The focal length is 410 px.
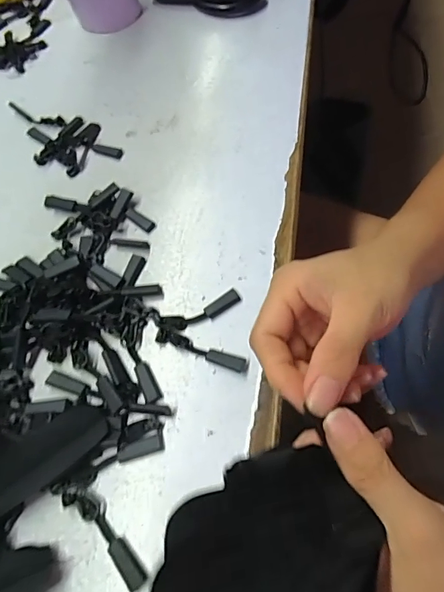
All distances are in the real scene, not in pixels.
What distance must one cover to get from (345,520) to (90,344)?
0.594 feet

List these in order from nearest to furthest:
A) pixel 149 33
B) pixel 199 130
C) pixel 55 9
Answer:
pixel 199 130, pixel 149 33, pixel 55 9

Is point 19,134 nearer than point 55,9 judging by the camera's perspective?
Yes

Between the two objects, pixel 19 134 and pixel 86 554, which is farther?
pixel 19 134

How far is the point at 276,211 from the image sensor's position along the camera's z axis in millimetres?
294

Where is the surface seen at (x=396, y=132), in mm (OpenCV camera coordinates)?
(275, -258, 583)

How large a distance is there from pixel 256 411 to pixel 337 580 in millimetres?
103

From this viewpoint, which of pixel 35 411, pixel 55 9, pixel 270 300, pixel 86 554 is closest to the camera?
pixel 270 300

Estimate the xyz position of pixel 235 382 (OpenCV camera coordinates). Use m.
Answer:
(0.011, 0.048, 0.260)

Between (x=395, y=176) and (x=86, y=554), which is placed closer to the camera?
(x=86, y=554)

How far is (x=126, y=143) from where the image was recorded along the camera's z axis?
0.336 m

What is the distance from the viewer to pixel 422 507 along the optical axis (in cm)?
17.3

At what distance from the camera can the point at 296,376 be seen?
0.676 feet

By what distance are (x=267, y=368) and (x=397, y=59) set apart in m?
0.445

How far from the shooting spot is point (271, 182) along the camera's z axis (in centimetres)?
30.2

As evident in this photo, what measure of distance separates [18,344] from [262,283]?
156 mm

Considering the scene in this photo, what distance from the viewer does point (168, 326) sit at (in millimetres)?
276

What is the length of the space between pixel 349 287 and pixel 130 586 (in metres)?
0.179

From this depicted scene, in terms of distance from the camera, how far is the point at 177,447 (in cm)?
25.5

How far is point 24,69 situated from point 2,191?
0.457 ft

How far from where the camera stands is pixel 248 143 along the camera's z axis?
1.034 feet

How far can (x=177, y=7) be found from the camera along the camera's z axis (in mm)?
385

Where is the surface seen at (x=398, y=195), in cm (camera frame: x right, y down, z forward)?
(28.8, -16.4, 62.0)
